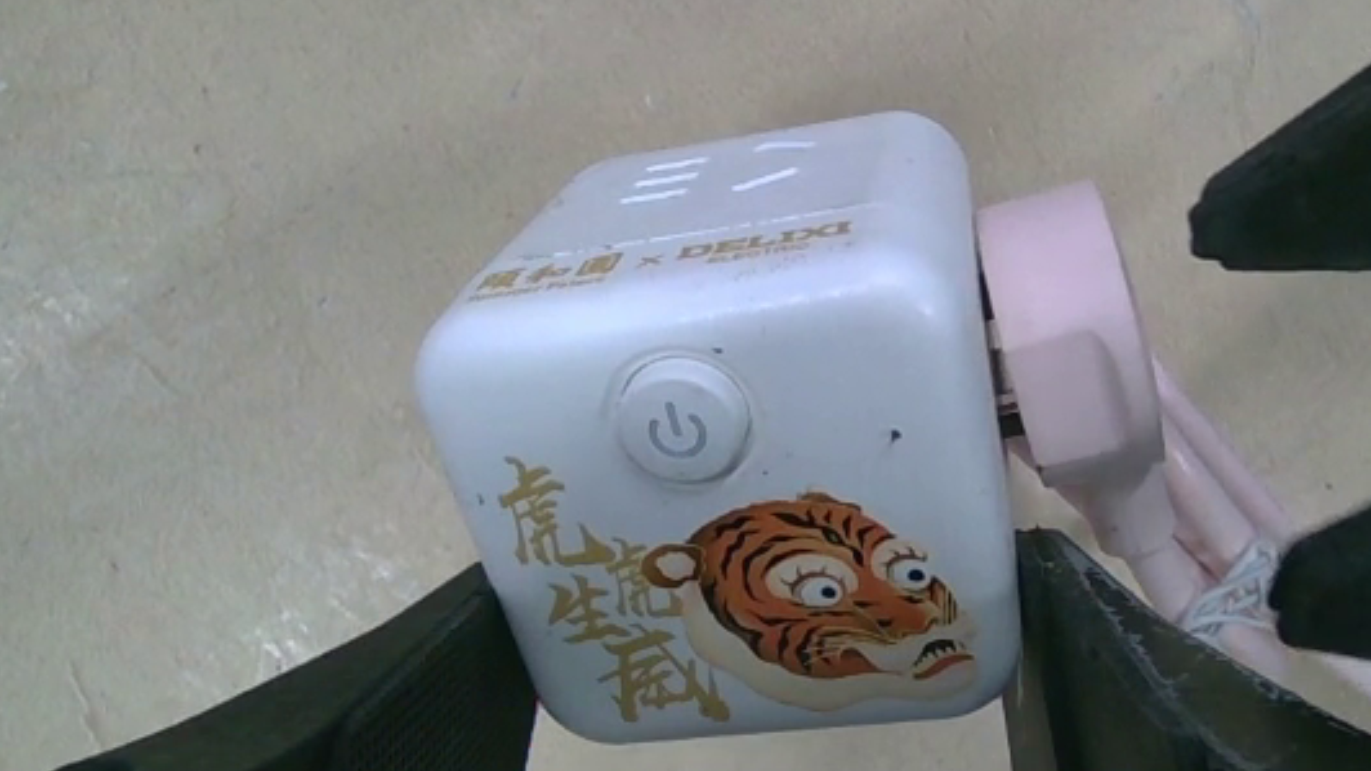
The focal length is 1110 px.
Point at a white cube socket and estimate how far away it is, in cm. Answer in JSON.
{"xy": [707, 367], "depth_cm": 10.4}
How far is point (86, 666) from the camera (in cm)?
22.5
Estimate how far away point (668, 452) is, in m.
0.107
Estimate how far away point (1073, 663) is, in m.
0.111
